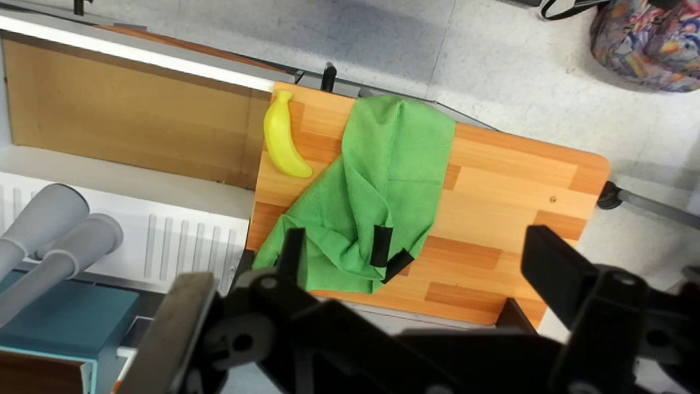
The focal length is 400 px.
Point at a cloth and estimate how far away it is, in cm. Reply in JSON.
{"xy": [399, 148], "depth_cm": 41.7}
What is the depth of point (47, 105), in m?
0.51
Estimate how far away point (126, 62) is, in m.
0.49
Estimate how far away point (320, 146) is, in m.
0.43
